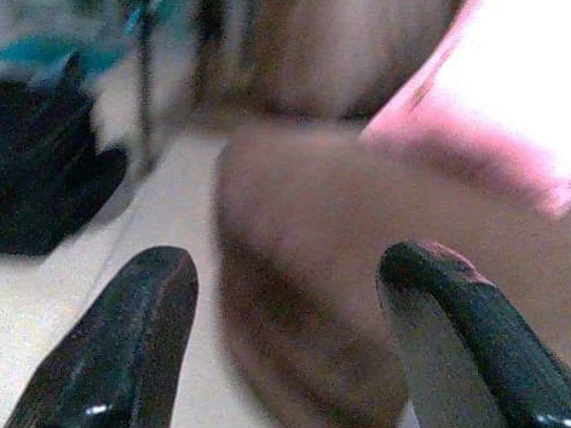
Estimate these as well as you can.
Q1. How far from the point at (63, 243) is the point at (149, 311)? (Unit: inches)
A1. It comes to 43.9 inches.

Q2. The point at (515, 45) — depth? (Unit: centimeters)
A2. 69.7 centimeters from the camera.

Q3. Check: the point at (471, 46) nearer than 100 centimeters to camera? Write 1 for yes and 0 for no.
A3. 1

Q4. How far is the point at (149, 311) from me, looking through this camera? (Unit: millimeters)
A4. The point at (149, 311) sits about 71 millimeters away.

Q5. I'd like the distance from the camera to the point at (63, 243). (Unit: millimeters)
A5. Estimated at 1076 millimeters.

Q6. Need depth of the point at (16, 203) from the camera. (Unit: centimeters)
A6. The point at (16, 203) sits about 92.5 centimeters away.

